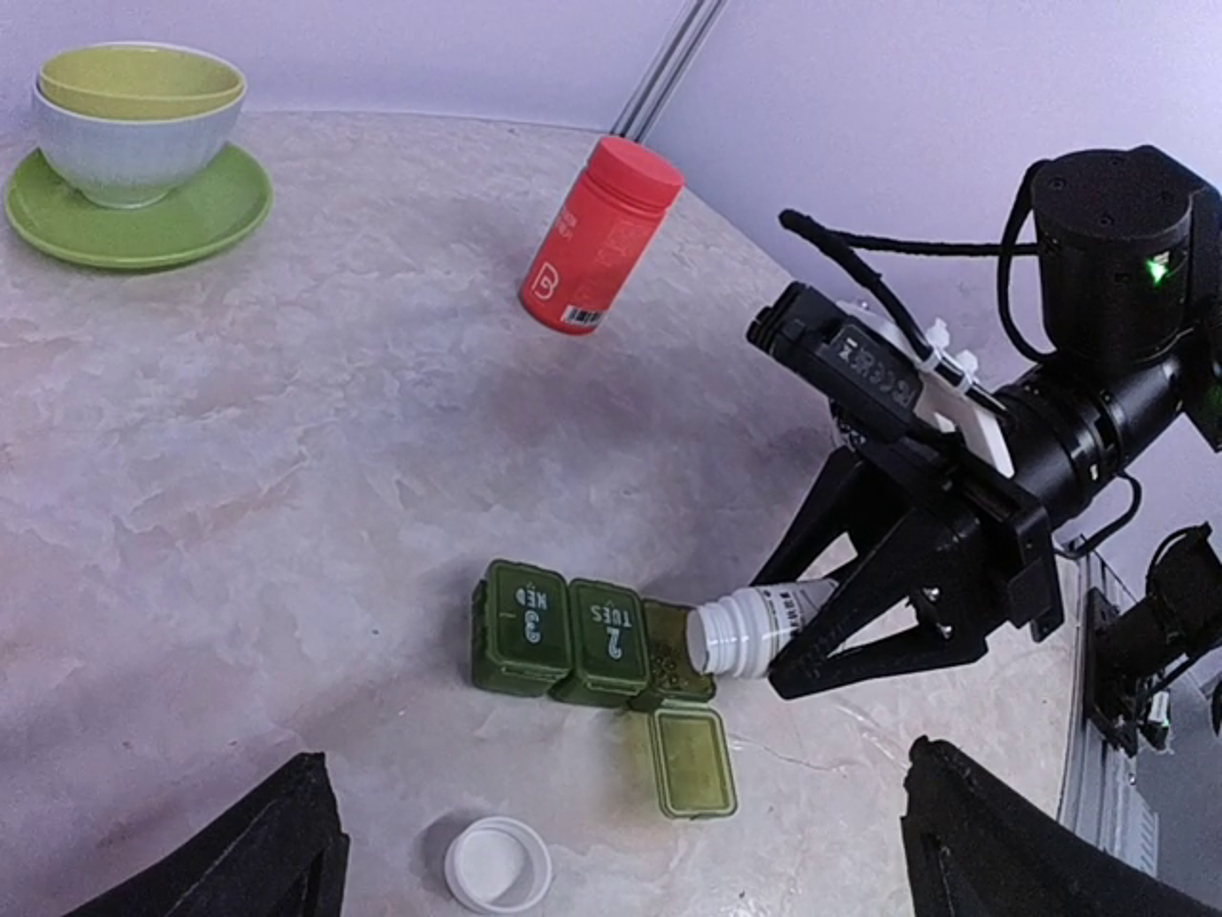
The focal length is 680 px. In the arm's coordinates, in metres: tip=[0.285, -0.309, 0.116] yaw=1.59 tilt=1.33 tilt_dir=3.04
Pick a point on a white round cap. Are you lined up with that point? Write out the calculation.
White round cap: at (499, 864)
Where the gripper would land if lowered straight down: (449, 897)
Error right in the picture ≈ 0.014 m
Error up in the picture ≈ 0.014 m
Picture right, in the arm's axes = (cos(yaw), sin(yaw)) = (cos(1.59), sin(1.59)) = (-0.019, 1.000)
Picture up, in the arm's axes = (-sin(yaw), cos(yaw)) = (-1.000, -0.019)
Move = error right * picture right + error up * picture up = 0.014 * (-0.019, 1.000) + 0.014 * (-1.000, -0.019) = (-0.014, 0.014) m
Target = tip + move = (0.285, -0.309) + (-0.014, 0.014) = (0.271, -0.295) m
Length of the move = sqrt((-0.014)^2 + 0.014^2) = 0.01980 m
Lined up (within 0.02 m)? 0.01980 < 0.02, so yes
